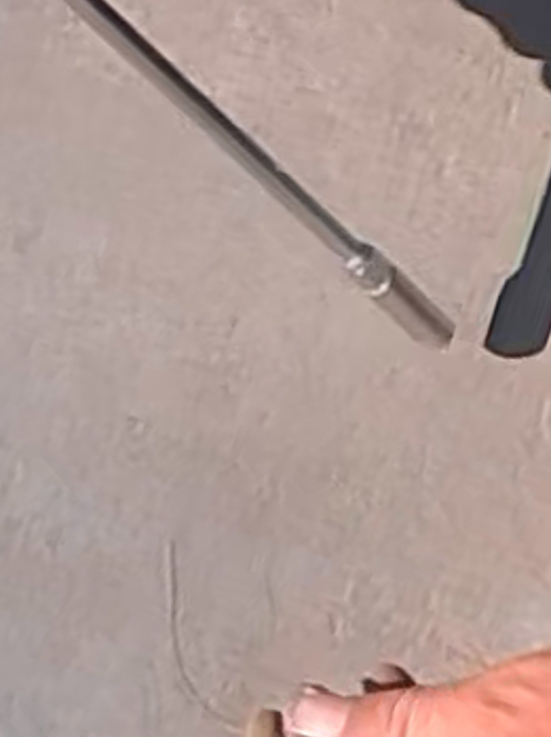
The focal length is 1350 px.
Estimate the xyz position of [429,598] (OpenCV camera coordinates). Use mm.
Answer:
(55, 83, 491)

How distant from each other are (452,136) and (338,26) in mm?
63

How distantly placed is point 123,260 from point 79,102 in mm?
66

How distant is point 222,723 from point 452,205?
211mm

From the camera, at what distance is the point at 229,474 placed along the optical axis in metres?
0.492

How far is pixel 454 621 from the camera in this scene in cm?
49.1

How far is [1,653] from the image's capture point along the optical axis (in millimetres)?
474

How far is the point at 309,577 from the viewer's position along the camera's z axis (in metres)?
0.489

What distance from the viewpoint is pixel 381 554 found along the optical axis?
0.492 meters

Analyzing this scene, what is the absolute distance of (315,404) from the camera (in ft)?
1.641

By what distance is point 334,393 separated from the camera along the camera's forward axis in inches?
19.74

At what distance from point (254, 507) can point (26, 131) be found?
0.168m

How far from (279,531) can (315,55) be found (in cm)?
18.6

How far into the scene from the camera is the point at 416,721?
301 mm

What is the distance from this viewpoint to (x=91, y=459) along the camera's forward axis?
0.489m

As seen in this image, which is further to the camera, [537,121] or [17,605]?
[537,121]

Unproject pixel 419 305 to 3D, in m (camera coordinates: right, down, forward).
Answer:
(0.050, -0.022, 0.474)

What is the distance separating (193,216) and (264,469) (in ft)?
0.325

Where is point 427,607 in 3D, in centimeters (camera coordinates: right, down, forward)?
(5.4, 8.5, 49.0)
